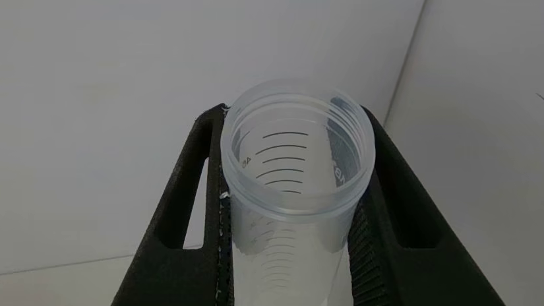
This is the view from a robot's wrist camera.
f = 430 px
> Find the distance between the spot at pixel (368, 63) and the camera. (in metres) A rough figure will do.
0.33 metres
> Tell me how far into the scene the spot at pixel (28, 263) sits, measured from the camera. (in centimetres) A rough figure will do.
38 centimetres
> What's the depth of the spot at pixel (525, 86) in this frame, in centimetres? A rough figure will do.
23 centimetres
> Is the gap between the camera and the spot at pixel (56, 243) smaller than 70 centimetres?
Yes
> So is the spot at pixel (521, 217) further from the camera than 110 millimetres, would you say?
Yes
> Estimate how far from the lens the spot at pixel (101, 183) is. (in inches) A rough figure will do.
13 inches
